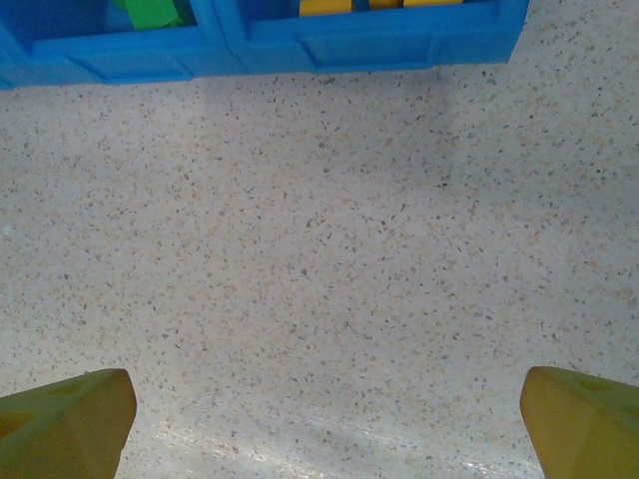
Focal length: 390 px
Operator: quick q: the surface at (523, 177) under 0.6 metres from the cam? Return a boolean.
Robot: True
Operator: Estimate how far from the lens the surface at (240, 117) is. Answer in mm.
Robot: Roughly 273 millimetres from the viewpoint.
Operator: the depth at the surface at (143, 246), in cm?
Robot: 28.2 centimetres, roughly.
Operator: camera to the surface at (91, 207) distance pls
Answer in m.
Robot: Roughly 0.296 metres from the viewpoint.
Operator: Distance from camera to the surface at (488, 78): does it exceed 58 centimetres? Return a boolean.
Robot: False
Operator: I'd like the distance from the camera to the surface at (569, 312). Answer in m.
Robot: It's roughly 0.215 metres from the lens.
